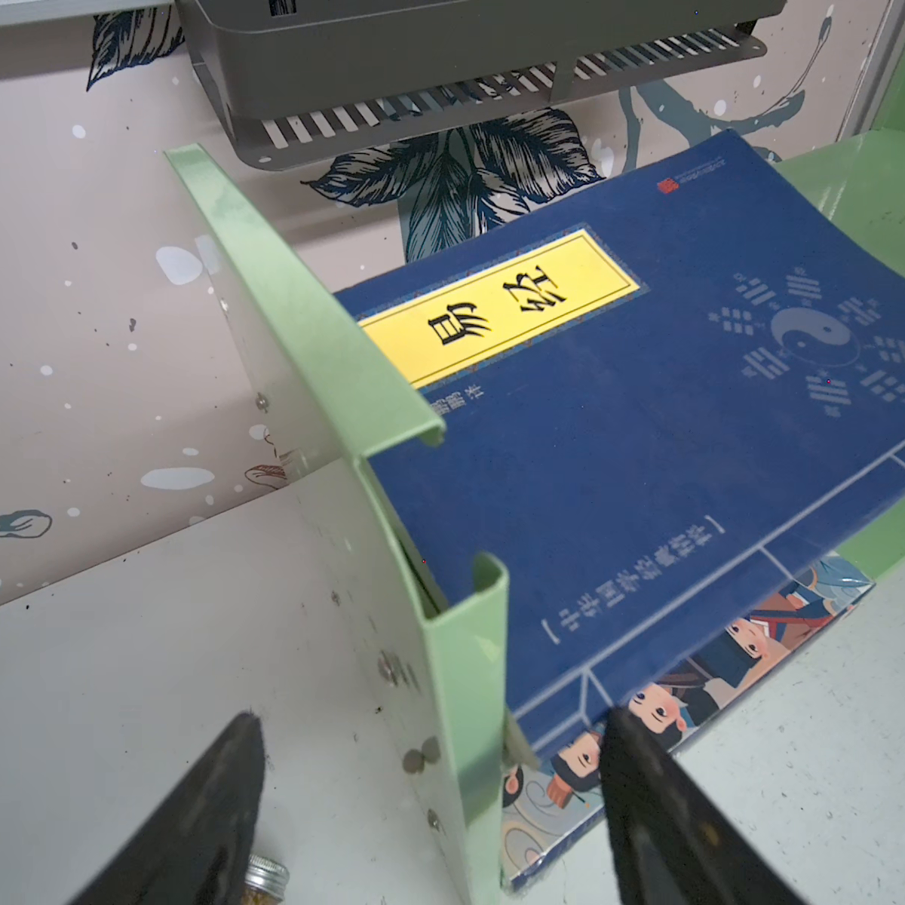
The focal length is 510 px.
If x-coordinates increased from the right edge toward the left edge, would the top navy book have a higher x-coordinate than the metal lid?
no

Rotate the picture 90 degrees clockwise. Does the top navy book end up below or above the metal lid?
below

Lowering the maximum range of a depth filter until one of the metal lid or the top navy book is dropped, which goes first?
the metal lid

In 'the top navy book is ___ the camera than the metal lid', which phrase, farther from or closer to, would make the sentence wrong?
farther from

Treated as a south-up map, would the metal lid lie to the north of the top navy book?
yes

